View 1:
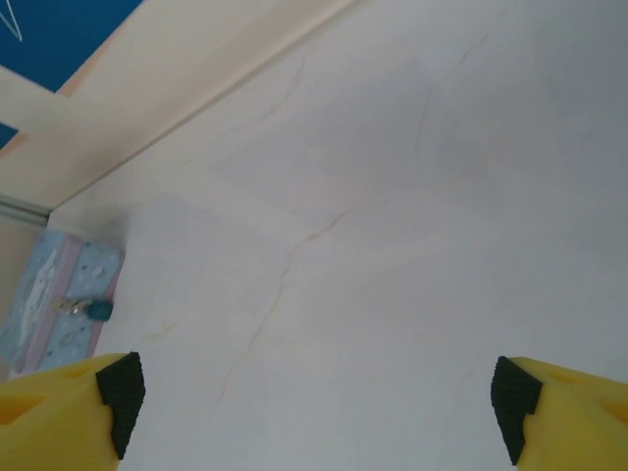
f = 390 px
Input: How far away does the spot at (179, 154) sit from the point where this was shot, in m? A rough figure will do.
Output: 0.52
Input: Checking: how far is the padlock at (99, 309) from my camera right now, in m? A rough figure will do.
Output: 0.50
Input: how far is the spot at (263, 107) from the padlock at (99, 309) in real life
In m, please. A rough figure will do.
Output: 0.33
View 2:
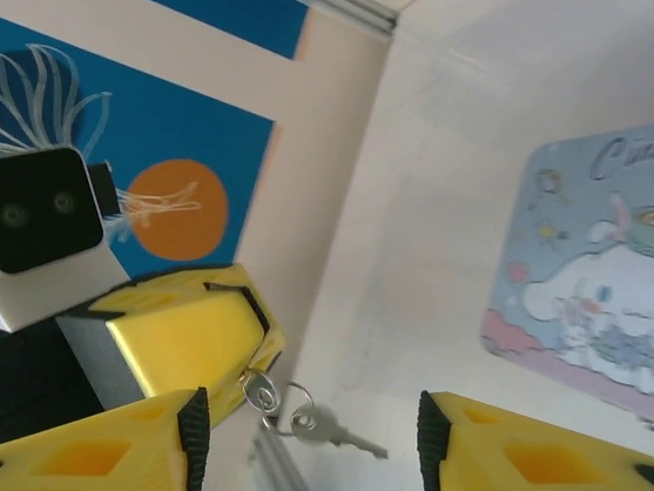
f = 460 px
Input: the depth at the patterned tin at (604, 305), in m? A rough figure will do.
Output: 0.22
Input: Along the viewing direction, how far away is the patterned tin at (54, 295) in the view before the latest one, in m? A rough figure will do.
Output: 0.47
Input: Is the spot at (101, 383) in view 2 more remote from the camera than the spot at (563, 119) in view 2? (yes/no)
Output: no
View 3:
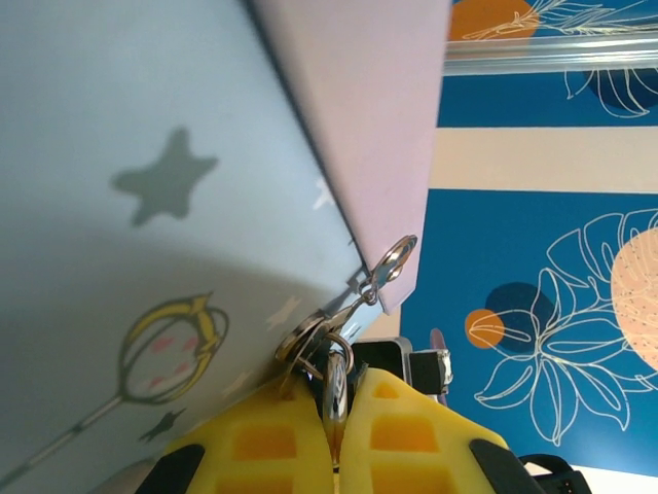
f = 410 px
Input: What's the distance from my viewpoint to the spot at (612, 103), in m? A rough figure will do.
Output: 0.66
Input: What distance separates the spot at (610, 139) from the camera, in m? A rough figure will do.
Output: 0.66
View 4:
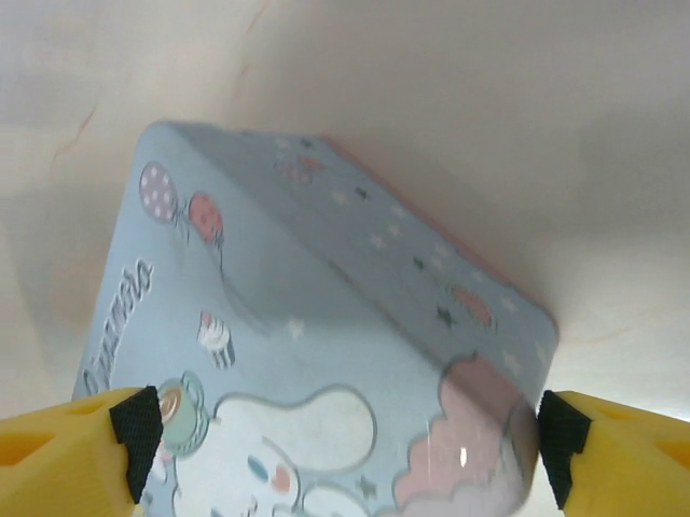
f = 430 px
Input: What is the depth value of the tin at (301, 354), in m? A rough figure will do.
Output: 0.10
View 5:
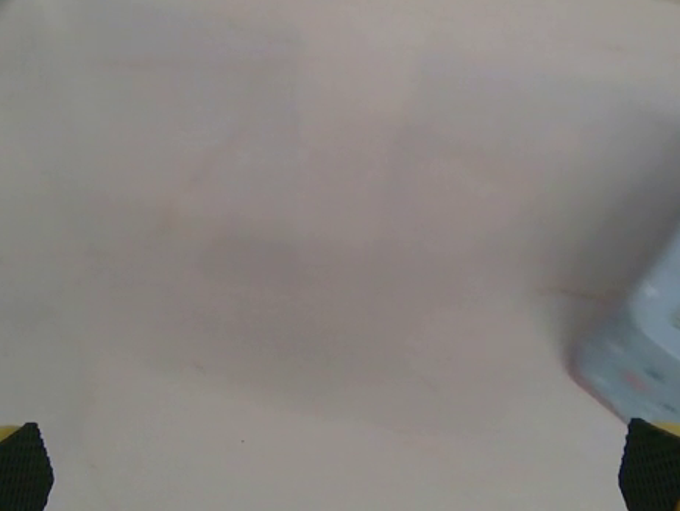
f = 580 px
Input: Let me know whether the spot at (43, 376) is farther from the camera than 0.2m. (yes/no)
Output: yes
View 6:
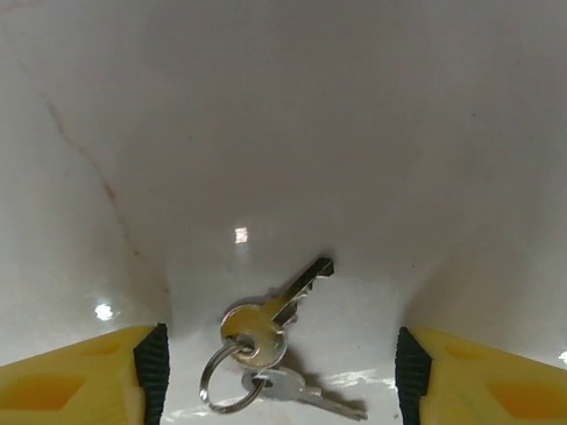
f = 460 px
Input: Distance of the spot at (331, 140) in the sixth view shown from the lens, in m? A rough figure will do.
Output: 0.08
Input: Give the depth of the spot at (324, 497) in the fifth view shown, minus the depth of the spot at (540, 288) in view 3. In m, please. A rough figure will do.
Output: -0.37
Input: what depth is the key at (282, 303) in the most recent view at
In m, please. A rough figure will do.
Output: 0.09
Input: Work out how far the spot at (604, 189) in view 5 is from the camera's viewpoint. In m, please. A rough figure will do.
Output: 0.38
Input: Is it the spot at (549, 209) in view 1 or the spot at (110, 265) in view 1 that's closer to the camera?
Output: spot at (549, 209) in view 1
